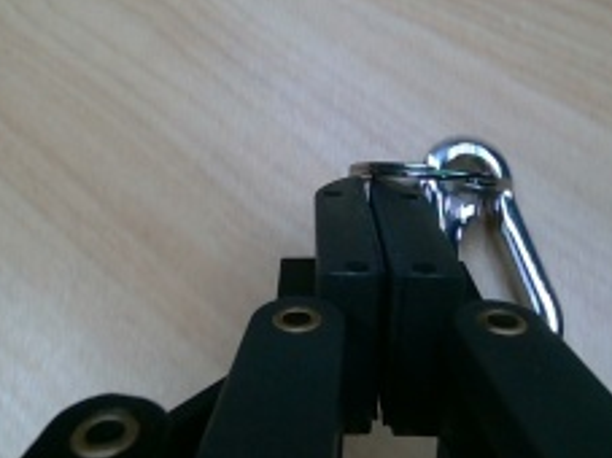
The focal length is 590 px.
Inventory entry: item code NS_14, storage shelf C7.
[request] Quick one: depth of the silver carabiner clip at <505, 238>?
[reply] 11.1cm
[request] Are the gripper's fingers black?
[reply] Yes, they are black.
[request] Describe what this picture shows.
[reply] Two black gripper fingers, close together at the centre, meet at a thin metal ring joined to a shiny silver clip, with a light wood-grain surface behind them.
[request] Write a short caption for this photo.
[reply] A black gripper closes on a metal ring with a shiny clip attached, above a pale wood-grain surface.
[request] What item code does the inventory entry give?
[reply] NS_14
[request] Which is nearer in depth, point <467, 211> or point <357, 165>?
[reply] point <467, 211>
